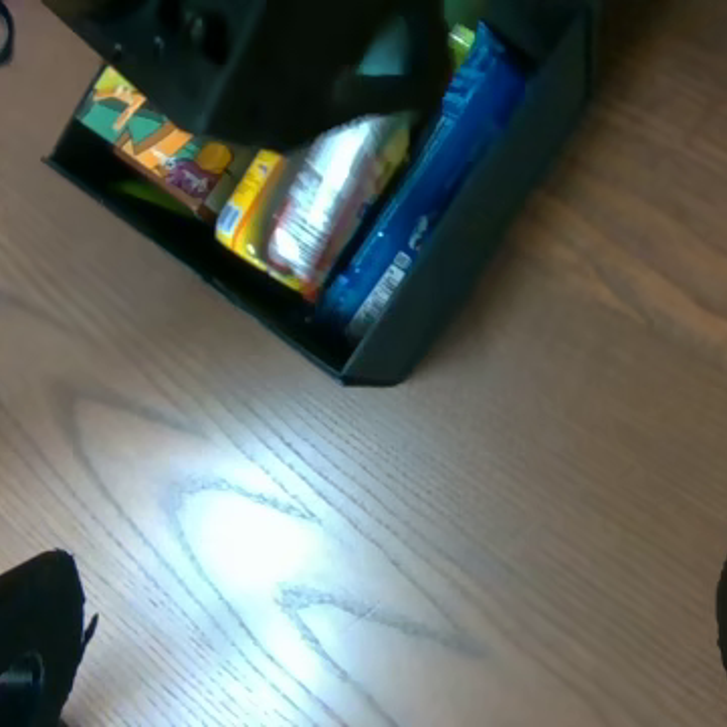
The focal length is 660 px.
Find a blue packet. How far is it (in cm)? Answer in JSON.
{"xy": [487, 87], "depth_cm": 30.1}
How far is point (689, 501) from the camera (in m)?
0.305
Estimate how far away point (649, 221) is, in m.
0.318
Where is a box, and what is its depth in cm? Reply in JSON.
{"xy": [380, 364], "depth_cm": 30.4}
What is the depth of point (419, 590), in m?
0.339
